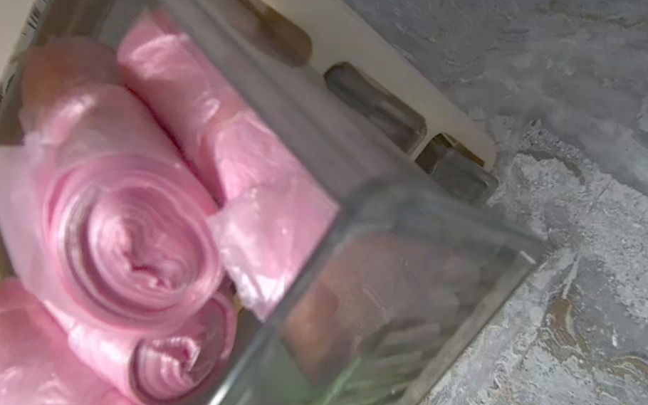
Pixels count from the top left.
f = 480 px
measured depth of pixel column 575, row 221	23.5 cm
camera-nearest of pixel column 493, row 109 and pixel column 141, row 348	pixel column 141, row 348
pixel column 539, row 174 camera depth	25.1 cm
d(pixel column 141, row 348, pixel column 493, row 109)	22.4 cm
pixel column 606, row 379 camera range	21.4 cm
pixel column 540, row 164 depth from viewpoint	25.1 cm
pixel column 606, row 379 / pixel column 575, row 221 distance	7.4 cm
